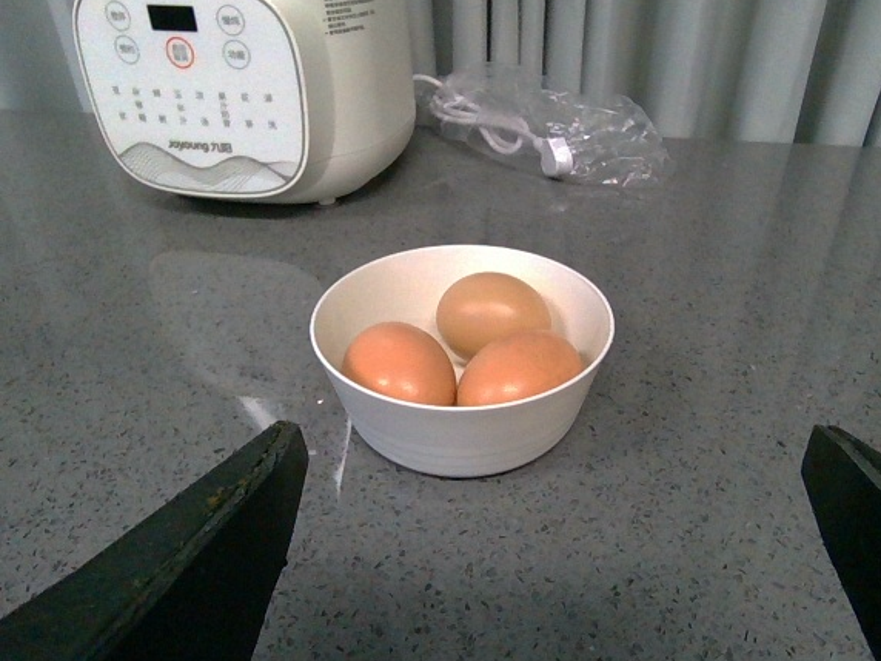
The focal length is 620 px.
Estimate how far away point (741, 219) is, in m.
0.456
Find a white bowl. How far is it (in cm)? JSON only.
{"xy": [439, 441], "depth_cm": 20.8}
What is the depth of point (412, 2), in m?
0.591
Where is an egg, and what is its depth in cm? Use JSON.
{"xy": [391, 358], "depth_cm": 22.8}
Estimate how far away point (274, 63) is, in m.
0.366
